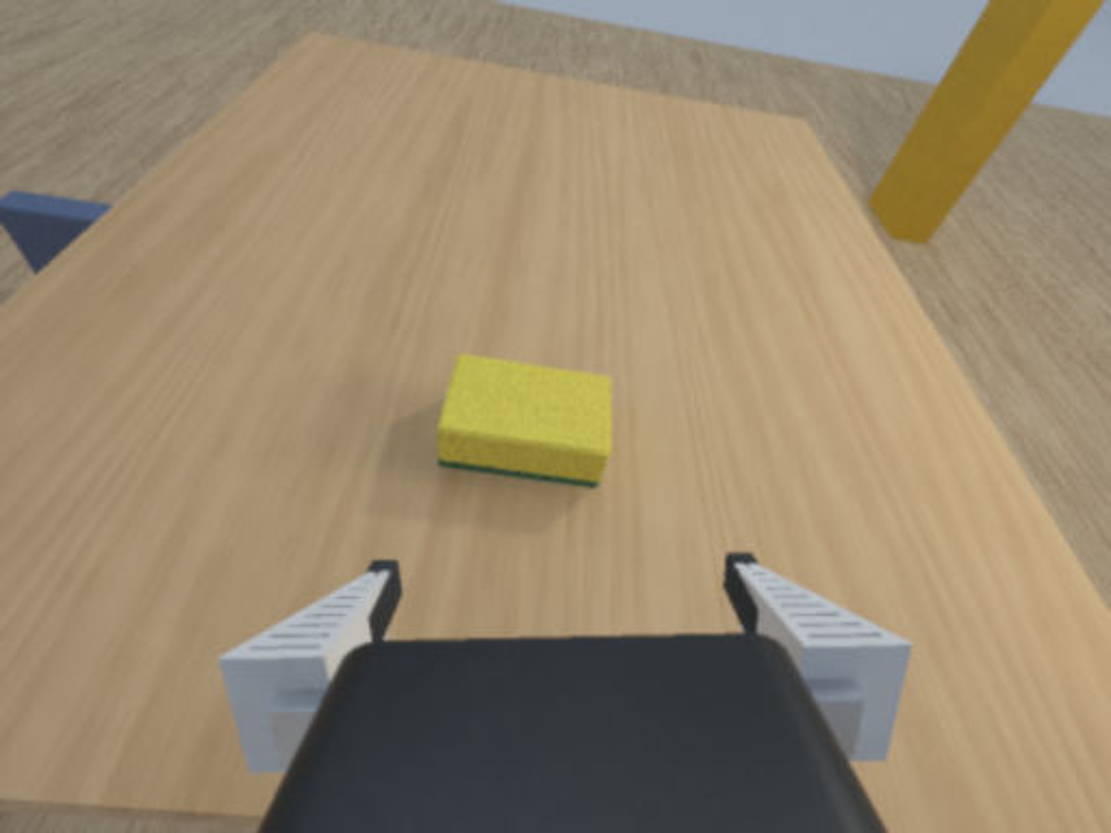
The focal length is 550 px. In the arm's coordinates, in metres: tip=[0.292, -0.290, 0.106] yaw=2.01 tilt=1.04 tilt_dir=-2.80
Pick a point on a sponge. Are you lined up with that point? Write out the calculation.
Sponge: pixel (526, 421)
Where the gripper would land if lowered vertically: (525, 677)
Gap right in the image ~ -0.006 m
Gap up in the image ~ 0.126 m
Image right, in the arm's axes = (cos(yaw), sin(yaw)) = (cos(2.01), sin(2.01)) = (-0.425, 0.905)
Image up, in the arm's axes = (-sin(yaw), cos(yaw)) = (-0.905, -0.425)
Move = gap right * image right + gap up * image up = -0.006 * (-0.425, 0.905) + 0.126 * (-0.905, -0.425) = (-0.111, -0.059) m
Goal = tip + move = (0.292, -0.290) + (-0.111, -0.059) = (0.181, -0.349) m
Length of the move = sqrt((-0.111)**2 + (-0.059)**2) = 0.126 m
Lined up (within 0.02 m)? 0.126 >= 0.02, so no
